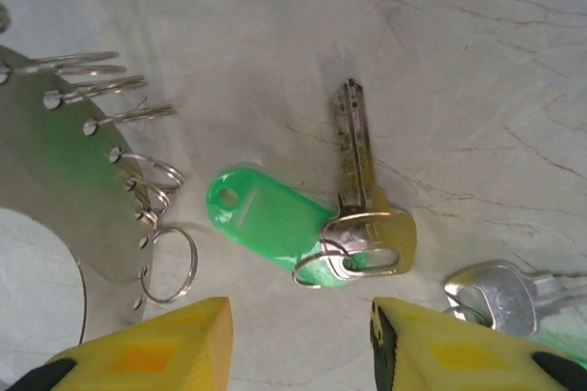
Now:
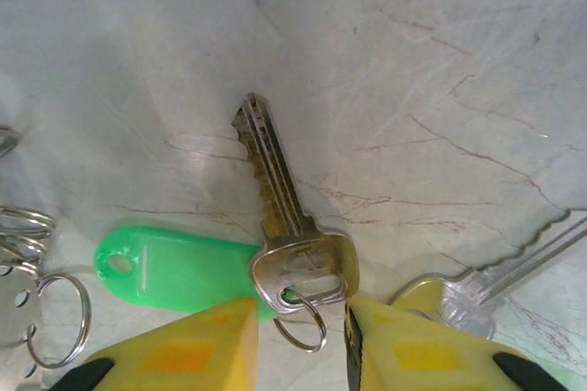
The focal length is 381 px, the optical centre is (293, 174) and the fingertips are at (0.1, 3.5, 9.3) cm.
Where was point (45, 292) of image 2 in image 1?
[158, 241]
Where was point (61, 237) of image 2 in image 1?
[182, 196]
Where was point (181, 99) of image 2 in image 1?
[307, 91]
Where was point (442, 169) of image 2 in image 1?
[526, 175]
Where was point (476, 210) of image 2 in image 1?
[552, 217]
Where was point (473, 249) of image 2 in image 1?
[544, 254]
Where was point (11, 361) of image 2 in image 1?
[126, 293]
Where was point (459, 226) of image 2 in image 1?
[534, 230]
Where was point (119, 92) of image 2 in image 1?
[258, 80]
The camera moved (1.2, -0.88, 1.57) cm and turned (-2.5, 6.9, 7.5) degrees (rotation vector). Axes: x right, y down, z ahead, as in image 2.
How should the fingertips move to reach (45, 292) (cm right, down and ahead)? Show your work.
Match in image 1: (158, 241)
Lens distortion: small
Corrected for the turn = (158, 241) rotated by (2.5, -6.9, -7.5) degrees = (115, 248)
Disparity in x = 115 − 45 = 70 px
Pixels from centre = 115 − 293 = -178 px
Depth = (focal length × move right − pixels from centre × move ahead) / disparity = (381 × 1.2 − (-178) × 1.57) / 70 = (457.2 − (-279.46)) / 70 = 736.66 / 70 = 10.5 cm
Right of the camera = (x − centre x) × depth / focal length = (45 − 293) × 10.5 / 381 = -6.8 cm
Down from the camera = (y − centre y) × depth / focal length = (292 − 174) × 10.5 / 381 = 3.3 cm
Offset = (right, down, depth) − fingertips = (-6.8, 3.3, 10.5) − (0.1, 3.5, 9.3) = (-6.9, -0.2, 1.2) cm
Would closing now pinch that exact spot? no
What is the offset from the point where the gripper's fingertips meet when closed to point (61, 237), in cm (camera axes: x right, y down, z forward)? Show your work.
Match in image 1: (182, 196)
Lens distortion: small
Corrected for the turn = (182, 196) rotated by (2.5, -6.9, -7.5) degrees = (134, 198)
Disparity in x = 134 − 61 = 73 px
Pixels from centre = 134 − 293 = -159 px
Depth = (focal length × move right − pixels from centre × move ahead) / disparity = (381 × 1.2 − (-159) × 1.57) / 73 = (457.2 − (-249.63)) / 73 = 706.83 / 73 = 9.7 cm
Right of the camera = (x − centre x) × depth / focal length = (61 − 293) × 9.7 / 381 = -5.9 cm
Down from the camera = (y − centre y) × depth / focal length = (237 − 174) × 9.7 / 381 = 1.6 cm
Offset = (right, down, depth) − fingertips = (-5.9, 1.6, 9.7) − (0.1, 3.5, 9.3) = (-6.0, -1.9, 0.4) cm
Would closing now pinch that exact spot? no
